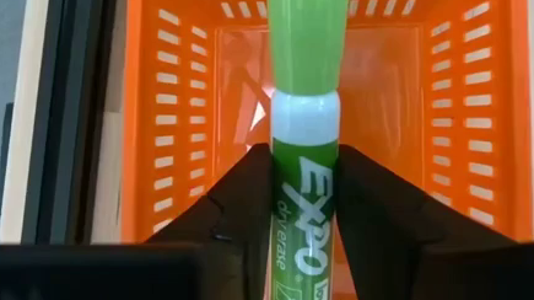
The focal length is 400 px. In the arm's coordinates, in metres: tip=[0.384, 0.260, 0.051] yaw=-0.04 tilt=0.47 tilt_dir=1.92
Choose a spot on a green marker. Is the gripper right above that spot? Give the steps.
Green marker: at (309, 55)
Where the gripper would land: (305, 165)
Offset right in the image ≈ 0.003 m
Offset up in the image ≈ 0.026 m
Image right, in the arm's axes = (cos(yaw), sin(yaw)) = (cos(-0.04), sin(-0.04)) = (0.999, -0.040)
Image up, in the arm's axes = (-sin(yaw), cos(yaw)) = (0.040, 0.999)
Move = offset right · image right + offset up · image up = 0.003 · (0.999, -0.040) + 0.026 · (0.040, 0.999) = (0.004, 0.026) m
Goal = tip + move = (0.384, 0.260) + (0.004, 0.026) = (0.388, 0.286) m
Distance to move = √(0.004² + 0.026²) = 0.026 m
Lined up (within 0.02 m)? 0.026 ≥ 0.02, so no
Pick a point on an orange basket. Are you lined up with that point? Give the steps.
Orange basket: at (162, 105)
Where the gripper would land: (305, 165)
Offset right in the image ≈ -0.049 m
Offset up in the image ≈ 0.018 m
Image right, in the arm's axes = (cos(yaw), sin(yaw)) = (cos(-0.04), sin(-0.04)) = (0.999, -0.040)
Image up, in the arm's axes = (-sin(yaw), cos(yaw)) = (0.040, 0.999)
Move = offset right · image right + offset up · image up = -0.049 · (0.999, -0.040) + 0.018 · (0.040, 0.999) = (-0.048, 0.020) m
Goal = tip + move = (0.384, 0.260) + (-0.048, 0.020) = (0.336, 0.280) m
Distance to move = √((-0.048)² + 0.020²) = 0.052 m
Lined up (within 0.02 m)? 0.052 ≥ 0.02, so no
